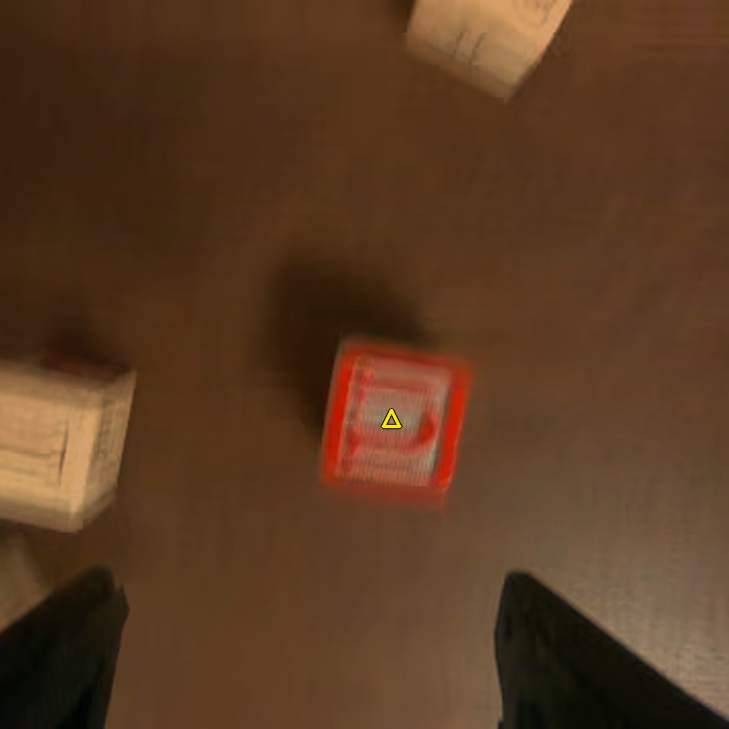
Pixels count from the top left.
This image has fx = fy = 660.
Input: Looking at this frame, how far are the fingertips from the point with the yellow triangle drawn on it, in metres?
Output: 0.065
